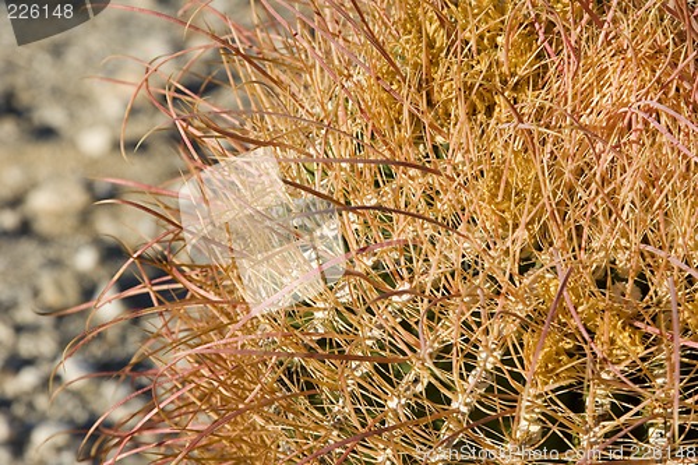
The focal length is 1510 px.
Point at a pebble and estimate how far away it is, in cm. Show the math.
Position in the image: (56, 205)
Edge pixels: (32, 225), (84, 186)
Size in the image = √((84 - 32)² + (225 - 186)²) = 65 px
Physical size ≈ 4.0 cm
Distance from the camera = focal length × physical size / size in the image = 1510 × 4.0 / 65 = 92.9 cm
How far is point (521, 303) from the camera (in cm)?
51.1
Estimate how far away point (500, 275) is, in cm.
50.7
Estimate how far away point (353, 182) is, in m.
0.535
